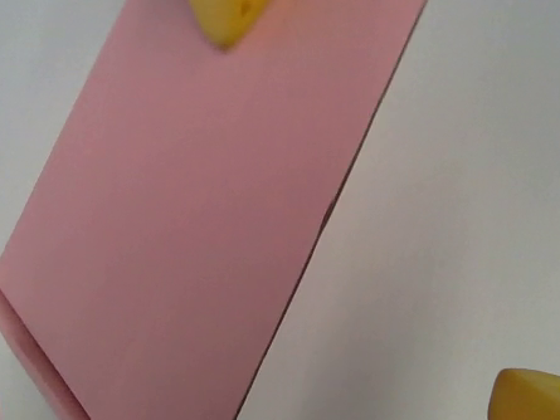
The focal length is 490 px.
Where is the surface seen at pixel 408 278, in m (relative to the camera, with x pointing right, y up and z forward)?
(0.053, -0.029, 0.211)

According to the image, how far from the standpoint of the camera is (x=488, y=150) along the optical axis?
0.712ft

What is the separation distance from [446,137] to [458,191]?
1.01 inches

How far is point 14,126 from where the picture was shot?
307 millimetres

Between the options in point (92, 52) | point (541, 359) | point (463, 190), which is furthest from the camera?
point (92, 52)

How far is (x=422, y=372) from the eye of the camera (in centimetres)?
19.9

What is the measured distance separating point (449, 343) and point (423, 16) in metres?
0.15

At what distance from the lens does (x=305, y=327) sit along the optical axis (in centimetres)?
21.6

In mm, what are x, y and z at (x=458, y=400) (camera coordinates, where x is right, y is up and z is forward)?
(68, -73, 193)

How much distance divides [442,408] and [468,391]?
1.2 centimetres

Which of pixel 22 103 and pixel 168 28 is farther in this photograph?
pixel 22 103

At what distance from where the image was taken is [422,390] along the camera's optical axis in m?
0.20

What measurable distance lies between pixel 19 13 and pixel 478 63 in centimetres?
30.6

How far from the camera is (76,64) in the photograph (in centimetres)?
30.8

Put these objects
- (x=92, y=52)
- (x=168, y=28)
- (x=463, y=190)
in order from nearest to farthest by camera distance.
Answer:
1. (x=168, y=28)
2. (x=463, y=190)
3. (x=92, y=52)

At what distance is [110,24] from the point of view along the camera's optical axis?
1.018 feet

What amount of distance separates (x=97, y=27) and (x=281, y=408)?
0.845 feet

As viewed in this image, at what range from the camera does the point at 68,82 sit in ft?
1.00

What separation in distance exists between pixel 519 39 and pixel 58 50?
10.63 inches

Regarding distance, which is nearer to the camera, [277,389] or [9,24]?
[277,389]

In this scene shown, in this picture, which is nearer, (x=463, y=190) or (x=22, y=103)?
(x=463, y=190)

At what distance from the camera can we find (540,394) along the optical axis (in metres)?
0.08

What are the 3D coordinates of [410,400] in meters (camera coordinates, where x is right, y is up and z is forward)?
(0.051, -0.075, 0.197)
